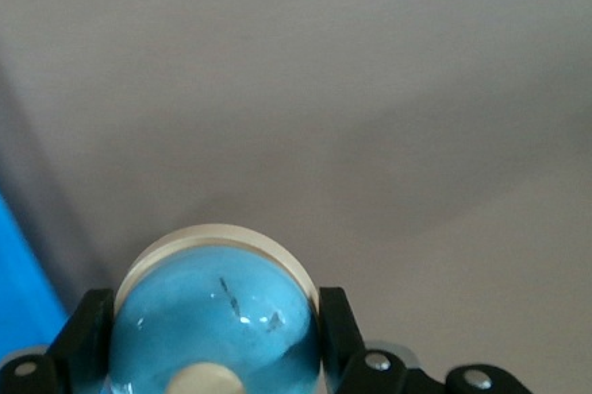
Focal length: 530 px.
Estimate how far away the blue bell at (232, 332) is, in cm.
13.9
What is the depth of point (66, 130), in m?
0.285
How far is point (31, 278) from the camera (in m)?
0.266
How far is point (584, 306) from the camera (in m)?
0.277
